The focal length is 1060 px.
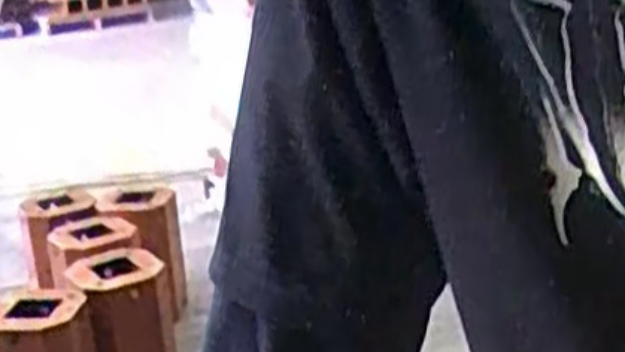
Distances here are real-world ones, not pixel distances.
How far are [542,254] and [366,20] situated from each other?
0.448 feet

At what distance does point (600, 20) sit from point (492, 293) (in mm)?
148

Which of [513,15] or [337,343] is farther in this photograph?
[337,343]

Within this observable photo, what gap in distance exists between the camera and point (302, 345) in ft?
1.952

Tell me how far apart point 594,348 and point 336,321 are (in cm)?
15.6

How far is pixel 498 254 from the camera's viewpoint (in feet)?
1.610

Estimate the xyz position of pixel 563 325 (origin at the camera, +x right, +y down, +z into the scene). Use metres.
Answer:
(0.113, 0.068, 0.484)

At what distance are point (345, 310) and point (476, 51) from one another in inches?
6.77

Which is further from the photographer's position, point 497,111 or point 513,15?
point 497,111

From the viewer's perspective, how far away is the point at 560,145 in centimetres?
43.2

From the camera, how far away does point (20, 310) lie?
1080 mm

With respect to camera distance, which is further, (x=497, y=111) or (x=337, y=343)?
(x=337, y=343)

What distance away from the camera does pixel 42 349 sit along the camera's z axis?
1033 mm

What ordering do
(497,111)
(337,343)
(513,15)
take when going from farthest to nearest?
(337,343)
(497,111)
(513,15)

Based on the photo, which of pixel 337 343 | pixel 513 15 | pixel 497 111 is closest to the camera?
pixel 513 15

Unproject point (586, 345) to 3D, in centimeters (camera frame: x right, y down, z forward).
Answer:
(12.0, 7.4, 46.9)

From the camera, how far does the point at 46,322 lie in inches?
40.72

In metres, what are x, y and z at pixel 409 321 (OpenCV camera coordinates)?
(0.051, 0.077, 0.559)

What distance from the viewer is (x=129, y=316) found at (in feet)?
3.787

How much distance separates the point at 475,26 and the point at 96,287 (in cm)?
74.7

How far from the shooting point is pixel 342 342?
0.585m

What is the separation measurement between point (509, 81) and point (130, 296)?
784mm

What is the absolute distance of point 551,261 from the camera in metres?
0.476
